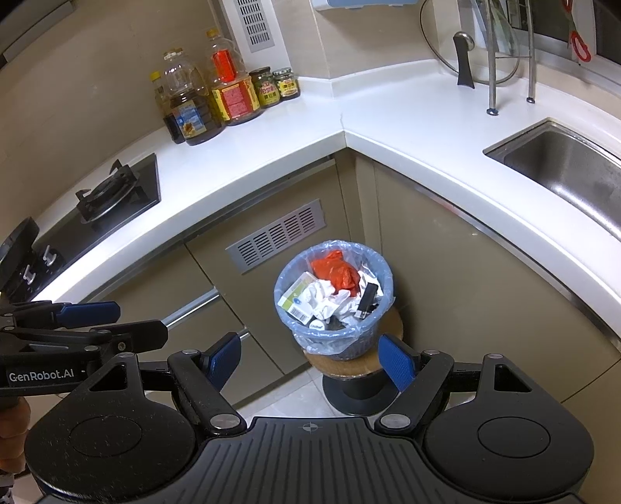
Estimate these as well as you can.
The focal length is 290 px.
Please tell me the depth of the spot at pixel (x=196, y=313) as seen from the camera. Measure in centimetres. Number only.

63.5

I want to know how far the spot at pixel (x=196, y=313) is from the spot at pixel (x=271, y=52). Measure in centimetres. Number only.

80.2

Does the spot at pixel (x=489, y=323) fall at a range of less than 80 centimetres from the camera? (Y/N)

Y

